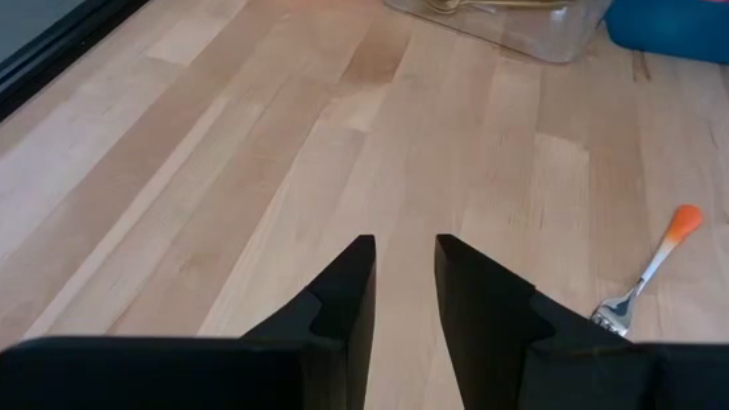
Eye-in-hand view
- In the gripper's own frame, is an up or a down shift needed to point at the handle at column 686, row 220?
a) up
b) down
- b
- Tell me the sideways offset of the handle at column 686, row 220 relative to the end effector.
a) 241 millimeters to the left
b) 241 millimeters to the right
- b
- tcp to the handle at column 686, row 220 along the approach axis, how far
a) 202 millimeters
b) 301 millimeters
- a
